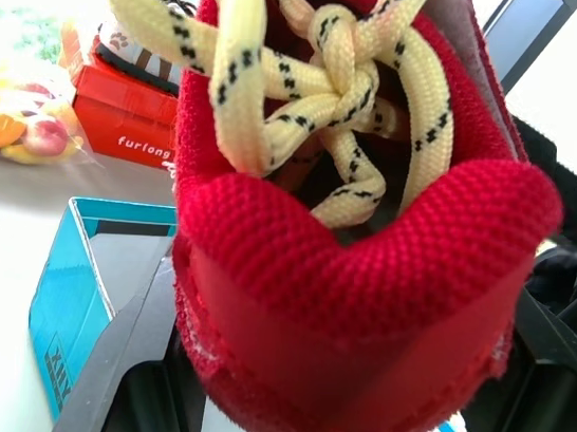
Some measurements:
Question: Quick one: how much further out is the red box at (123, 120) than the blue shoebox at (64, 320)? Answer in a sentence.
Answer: Taking the blue shoebox at (64, 320) as the reference, the red box at (123, 120) is farther away by 16.2 centimeters.

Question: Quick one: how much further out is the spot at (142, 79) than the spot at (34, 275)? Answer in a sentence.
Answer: Taking the spot at (34, 275) as the reference, the spot at (142, 79) is farther away by 11.6 centimeters.

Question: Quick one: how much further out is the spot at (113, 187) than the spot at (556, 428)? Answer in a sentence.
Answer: Taking the spot at (556, 428) as the reference, the spot at (113, 187) is farther away by 28.6 centimeters.

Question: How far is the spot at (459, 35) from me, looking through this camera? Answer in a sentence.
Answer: The scene depth at the spot at (459, 35) is 6.8 centimeters.

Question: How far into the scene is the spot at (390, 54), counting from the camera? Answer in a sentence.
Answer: From the lens, the spot at (390, 54) is about 6.3 centimeters away.

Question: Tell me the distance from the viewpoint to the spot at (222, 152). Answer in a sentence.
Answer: From the lens, the spot at (222, 152) is about 6.1 centimeters away.

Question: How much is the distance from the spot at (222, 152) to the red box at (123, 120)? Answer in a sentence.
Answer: In the real scene, the spot at (222, 152) and the red box at (123, 120) are separated by 33.0 centimeters, point to point.

